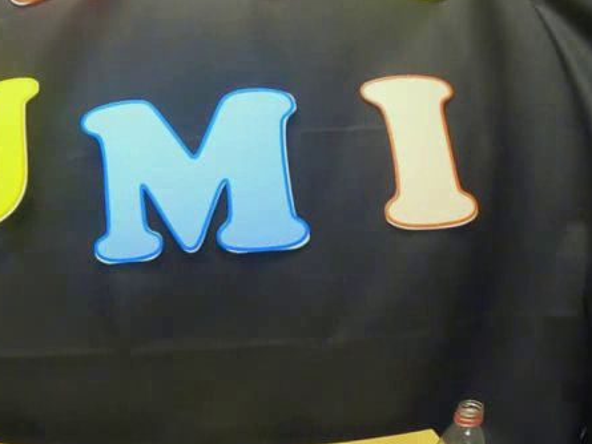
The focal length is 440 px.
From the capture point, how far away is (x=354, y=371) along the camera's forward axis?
674mm

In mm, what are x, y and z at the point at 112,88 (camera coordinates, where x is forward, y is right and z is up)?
(638, -285, 265)

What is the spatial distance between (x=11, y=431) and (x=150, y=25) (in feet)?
2.879

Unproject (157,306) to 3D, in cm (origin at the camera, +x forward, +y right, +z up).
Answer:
(62.6, -21.3, -14.8)

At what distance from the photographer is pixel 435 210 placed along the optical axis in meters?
0.712

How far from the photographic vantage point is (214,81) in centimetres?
67.5

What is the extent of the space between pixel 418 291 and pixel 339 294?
0.141 metres

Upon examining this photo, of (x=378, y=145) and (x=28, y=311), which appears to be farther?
(x=378, y=145)

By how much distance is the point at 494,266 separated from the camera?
2.362ft

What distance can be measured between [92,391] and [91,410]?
0.041m

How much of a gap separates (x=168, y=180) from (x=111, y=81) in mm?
223

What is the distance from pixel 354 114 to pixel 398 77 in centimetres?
13.1

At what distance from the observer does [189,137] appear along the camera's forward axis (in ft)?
2.160

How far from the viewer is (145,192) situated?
0.639m

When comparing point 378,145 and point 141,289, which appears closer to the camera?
point 141,289

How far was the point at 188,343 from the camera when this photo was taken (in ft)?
2.070

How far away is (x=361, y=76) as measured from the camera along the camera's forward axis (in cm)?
72.4

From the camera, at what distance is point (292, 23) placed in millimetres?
716

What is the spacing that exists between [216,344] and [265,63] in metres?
0.541

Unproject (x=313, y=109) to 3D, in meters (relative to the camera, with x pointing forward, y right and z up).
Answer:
(0.702, 0.038, 0.214)
